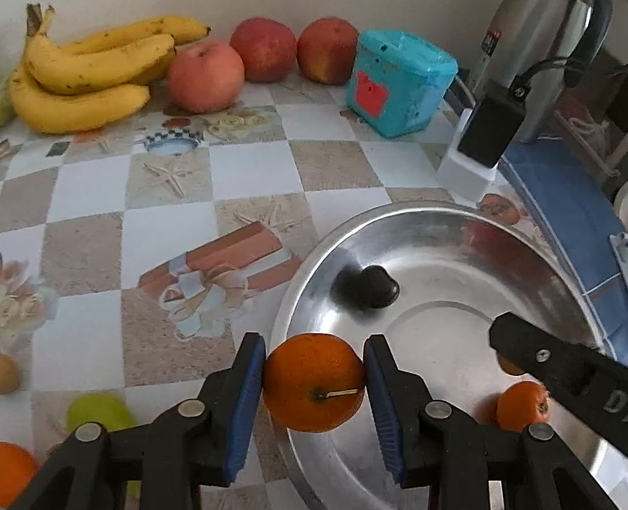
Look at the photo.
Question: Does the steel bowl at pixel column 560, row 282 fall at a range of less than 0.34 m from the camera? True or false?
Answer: True.

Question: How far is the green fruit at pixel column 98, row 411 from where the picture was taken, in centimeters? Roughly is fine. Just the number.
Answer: 13

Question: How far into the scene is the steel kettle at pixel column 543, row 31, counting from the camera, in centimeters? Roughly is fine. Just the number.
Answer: 28

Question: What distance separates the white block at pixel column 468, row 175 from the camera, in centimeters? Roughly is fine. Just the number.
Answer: 28

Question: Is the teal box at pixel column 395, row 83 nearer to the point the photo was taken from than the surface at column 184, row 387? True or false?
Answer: False.

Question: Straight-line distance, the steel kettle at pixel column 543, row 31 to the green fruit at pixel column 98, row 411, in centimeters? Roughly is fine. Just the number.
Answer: 52

